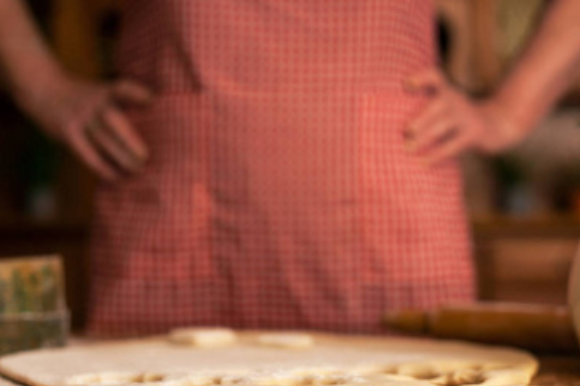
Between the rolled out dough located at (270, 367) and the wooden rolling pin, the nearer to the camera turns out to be the rolled out dough.
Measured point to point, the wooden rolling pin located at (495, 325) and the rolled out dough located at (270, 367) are 0.23 m apart.
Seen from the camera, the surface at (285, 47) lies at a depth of 1.33 m.
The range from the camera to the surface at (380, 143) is 1.34 m.
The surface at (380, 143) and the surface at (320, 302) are 0.16 m apart.
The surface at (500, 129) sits 1.53 m from the camera.
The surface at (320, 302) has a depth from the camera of 1.34 m.
